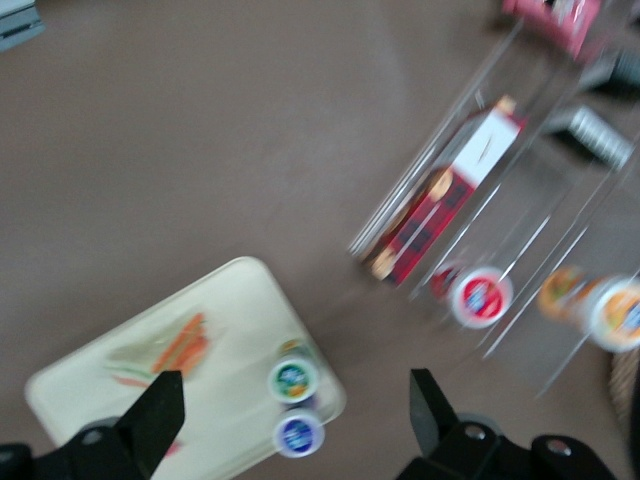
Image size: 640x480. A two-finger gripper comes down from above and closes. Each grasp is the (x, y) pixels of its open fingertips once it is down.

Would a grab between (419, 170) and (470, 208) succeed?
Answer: Yes

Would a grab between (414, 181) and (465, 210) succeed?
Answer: Yes

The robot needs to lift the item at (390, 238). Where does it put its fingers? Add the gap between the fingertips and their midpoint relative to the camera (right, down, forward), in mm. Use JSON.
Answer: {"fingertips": [[419, 178], [461, 211]], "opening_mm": 63, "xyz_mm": [136, -54, 452]}

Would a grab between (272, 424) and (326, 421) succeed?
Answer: Yes

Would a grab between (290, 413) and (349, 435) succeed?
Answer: No

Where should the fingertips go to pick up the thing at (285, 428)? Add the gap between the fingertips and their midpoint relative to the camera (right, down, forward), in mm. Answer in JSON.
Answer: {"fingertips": [[268, 420], [330, 424]], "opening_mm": 79, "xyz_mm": [-32, 234, 492]}

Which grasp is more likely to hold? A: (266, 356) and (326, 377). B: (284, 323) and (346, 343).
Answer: A

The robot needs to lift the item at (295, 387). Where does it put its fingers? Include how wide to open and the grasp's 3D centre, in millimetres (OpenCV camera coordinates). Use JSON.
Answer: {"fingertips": [[264, 366], [325, 373]], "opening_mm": 78, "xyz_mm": [-37, 165, 491]}

